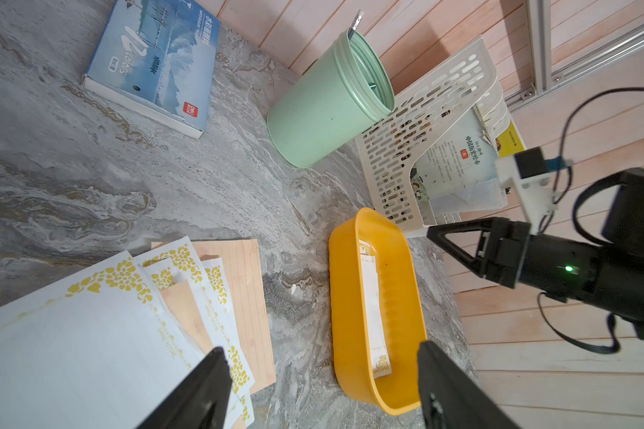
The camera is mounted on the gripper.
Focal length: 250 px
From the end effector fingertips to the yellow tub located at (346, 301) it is 218mm.
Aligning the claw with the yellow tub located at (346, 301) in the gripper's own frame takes 27mm to the right and 142mm down.
